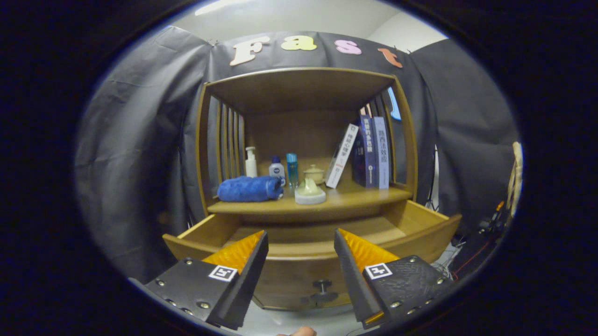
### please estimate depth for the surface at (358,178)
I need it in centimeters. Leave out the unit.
54.6

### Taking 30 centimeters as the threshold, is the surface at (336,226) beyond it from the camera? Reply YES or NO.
YES

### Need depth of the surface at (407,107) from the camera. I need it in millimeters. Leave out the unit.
312

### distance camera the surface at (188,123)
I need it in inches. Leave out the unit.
23.5

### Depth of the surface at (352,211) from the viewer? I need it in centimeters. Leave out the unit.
45.6

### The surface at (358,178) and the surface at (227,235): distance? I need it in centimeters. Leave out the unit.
49.1

